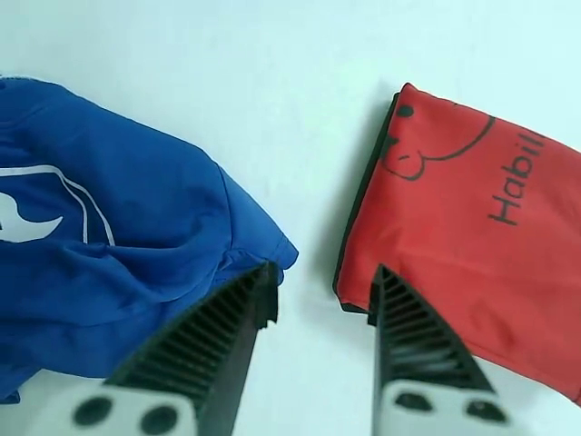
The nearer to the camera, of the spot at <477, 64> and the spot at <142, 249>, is the spot at <142, 249>.
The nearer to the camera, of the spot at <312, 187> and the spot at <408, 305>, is the spot at <408, 305>.
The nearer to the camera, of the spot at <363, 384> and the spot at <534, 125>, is the spot at <363, 384>.
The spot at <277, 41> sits 288 mm from the camera.
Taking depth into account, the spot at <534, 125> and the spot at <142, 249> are 278 mm apart.
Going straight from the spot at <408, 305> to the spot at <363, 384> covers 166 mm.
